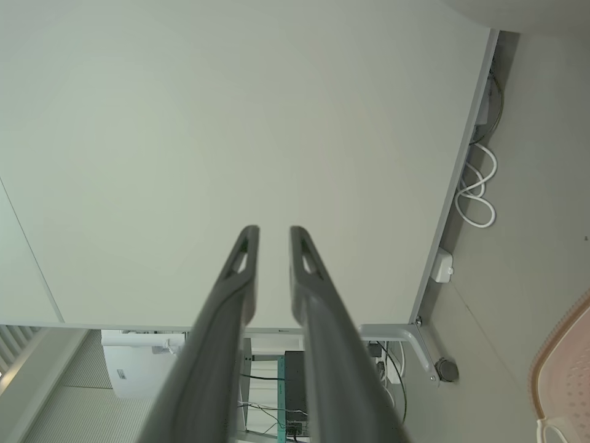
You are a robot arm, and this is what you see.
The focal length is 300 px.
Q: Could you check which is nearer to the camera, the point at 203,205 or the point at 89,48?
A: point at 89,48
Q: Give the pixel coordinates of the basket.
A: 579,320
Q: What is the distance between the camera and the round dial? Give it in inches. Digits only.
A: No round dial visible.
